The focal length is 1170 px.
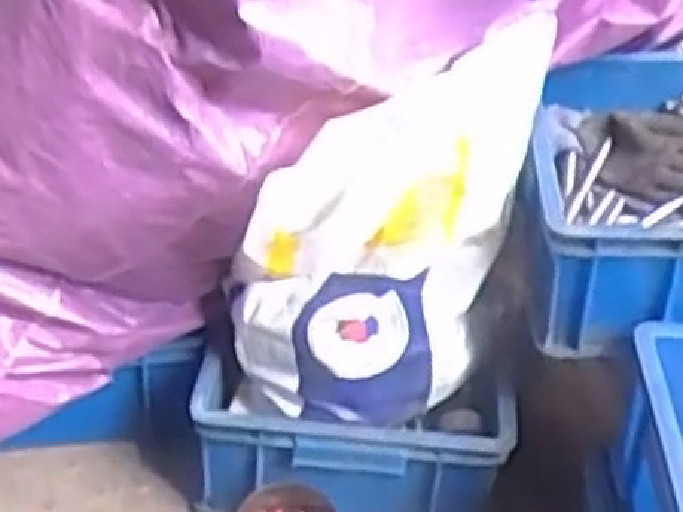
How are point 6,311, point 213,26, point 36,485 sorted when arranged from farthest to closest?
point 36,485 → point 6,311 → point 213,26

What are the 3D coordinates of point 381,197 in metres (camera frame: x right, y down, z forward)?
(0.034, -0.050, 0.987)

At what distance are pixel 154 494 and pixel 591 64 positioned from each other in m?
0.61

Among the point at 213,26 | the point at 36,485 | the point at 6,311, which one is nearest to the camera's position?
the point at 213,26

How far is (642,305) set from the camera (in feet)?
3.18

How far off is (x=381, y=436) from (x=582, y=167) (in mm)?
313

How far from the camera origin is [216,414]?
41.98 inches

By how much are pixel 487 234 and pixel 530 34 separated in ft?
0.59

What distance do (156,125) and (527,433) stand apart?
431 millimetres

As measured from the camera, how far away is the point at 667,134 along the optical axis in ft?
3.57

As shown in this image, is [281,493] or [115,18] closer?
[115,18]

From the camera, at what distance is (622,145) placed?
1089mm

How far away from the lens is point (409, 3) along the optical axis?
97.1 centimetres

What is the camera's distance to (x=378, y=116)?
0.92m

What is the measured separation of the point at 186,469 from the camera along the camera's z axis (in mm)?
1213

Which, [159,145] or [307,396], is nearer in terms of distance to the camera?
[159,145]

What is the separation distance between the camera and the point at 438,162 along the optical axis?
98.6 centimetres

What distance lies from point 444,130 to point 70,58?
308 mm

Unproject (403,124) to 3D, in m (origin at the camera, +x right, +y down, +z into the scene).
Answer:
(0.050, -0.106, 0.936)

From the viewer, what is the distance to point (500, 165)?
1.00 m

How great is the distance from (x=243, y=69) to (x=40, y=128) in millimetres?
184

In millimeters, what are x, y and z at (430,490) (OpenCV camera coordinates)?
(80, 210, 1060)
